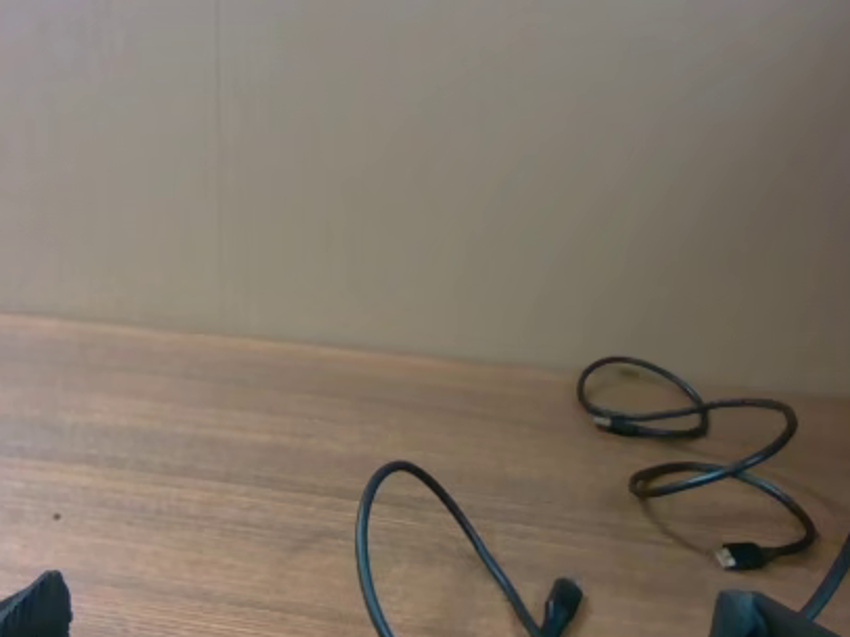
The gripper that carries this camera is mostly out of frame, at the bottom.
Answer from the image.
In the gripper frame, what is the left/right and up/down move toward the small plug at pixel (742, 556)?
7.8 inches right / 7.3 inches down
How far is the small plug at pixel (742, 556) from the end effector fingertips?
14.3 inches
